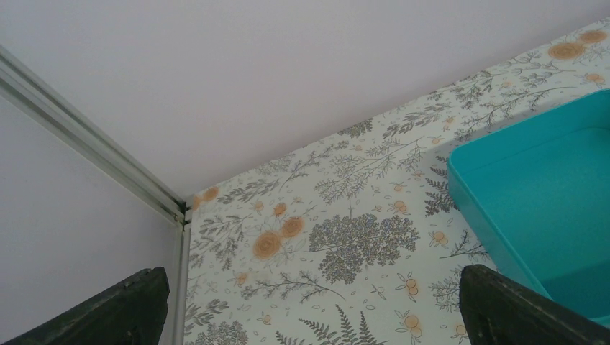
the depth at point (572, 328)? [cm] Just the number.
5.6
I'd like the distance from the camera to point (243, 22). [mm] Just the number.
374
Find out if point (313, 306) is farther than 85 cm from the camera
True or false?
false
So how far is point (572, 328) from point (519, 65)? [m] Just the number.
0.503
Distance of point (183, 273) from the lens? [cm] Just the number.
44.0
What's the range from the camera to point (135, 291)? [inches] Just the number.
3.1
